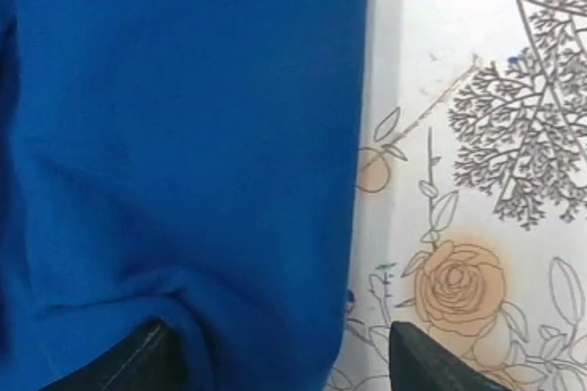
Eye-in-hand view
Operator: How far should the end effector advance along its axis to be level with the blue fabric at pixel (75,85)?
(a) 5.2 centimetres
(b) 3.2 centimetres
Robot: a
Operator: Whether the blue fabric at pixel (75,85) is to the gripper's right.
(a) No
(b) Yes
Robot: a
